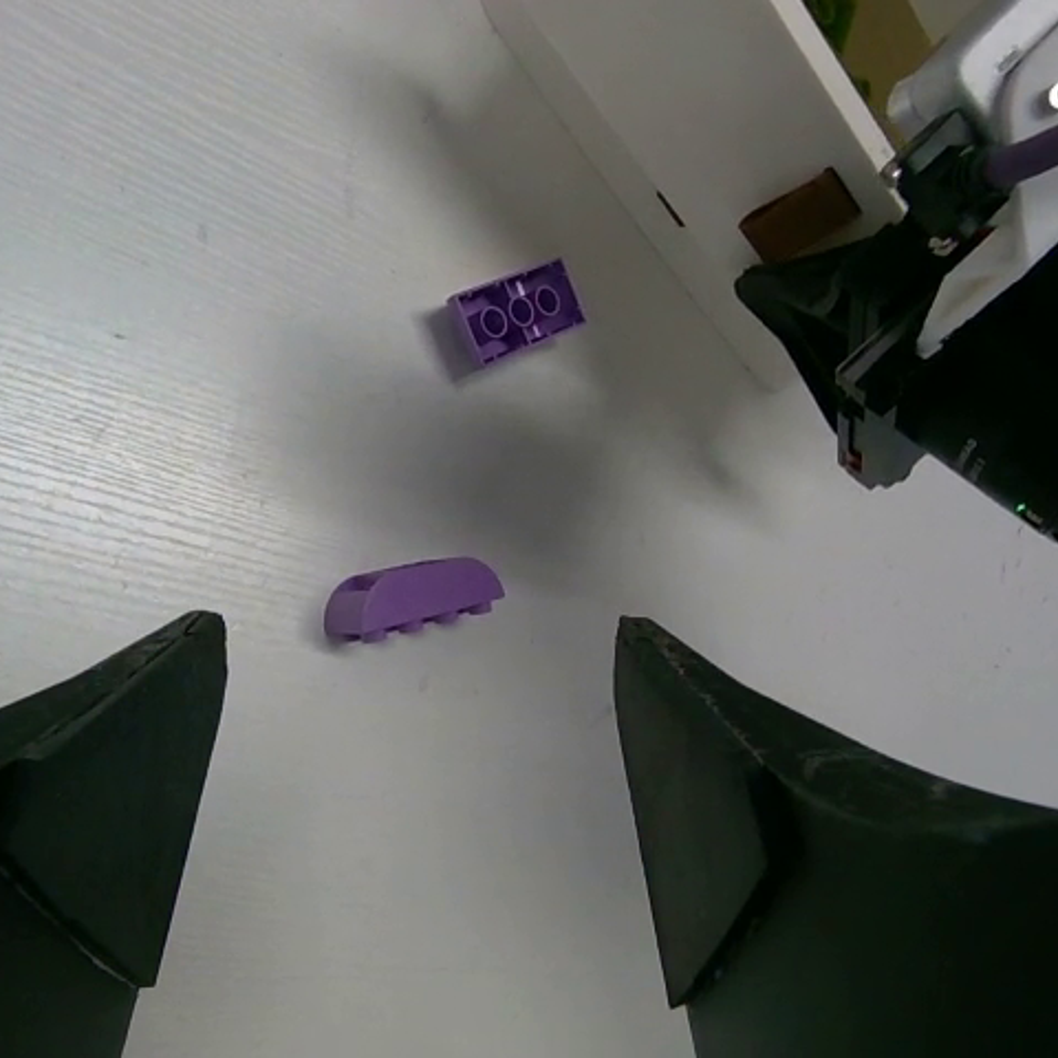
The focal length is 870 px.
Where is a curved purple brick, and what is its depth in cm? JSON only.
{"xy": [402, 596], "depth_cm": 31.2}
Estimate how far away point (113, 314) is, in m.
0.30
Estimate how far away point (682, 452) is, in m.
0.44
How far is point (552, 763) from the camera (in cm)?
38.0
